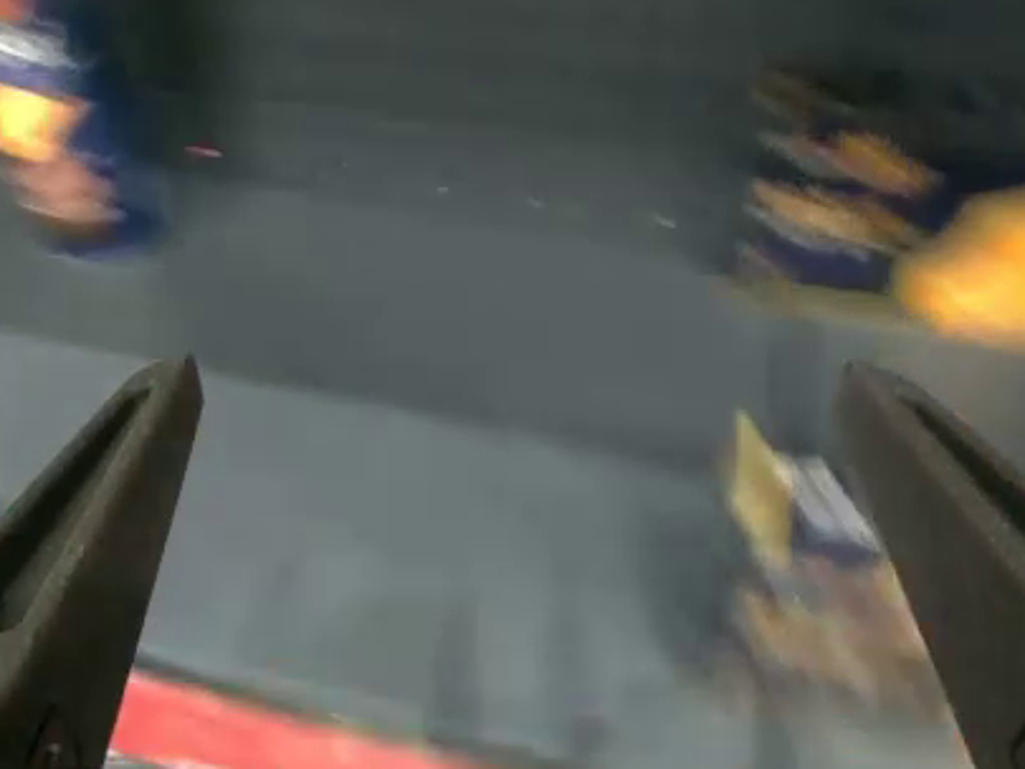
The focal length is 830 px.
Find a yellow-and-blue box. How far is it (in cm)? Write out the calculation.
Location: (1000, 246)
Edge pixels: (971, 337), (1010, 87)
Size in the image = √((1010 − 971)² + (337 − 87)²) = 253 px
Real size ≈ 11.4 cm
Depth = focal length × real size ÷ size in the image = 830 × 11.4 ÷ 253 = 37.4 cm
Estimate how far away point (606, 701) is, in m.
0.30
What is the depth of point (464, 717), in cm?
29.6
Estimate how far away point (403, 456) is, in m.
0.37
